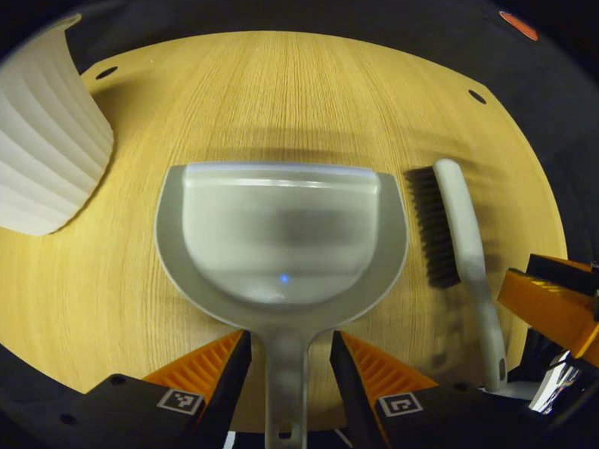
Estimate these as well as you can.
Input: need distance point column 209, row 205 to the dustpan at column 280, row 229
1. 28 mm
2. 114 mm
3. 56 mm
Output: 3.
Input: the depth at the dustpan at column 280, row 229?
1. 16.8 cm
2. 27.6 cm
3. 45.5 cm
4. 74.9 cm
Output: 1.
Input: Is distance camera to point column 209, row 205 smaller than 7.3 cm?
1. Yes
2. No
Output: 2.
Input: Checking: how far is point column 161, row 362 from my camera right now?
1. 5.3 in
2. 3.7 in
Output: 1.
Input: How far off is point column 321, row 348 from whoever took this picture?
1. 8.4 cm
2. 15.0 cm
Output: 2.
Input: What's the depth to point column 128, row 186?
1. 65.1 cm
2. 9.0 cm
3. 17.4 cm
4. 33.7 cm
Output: 3.
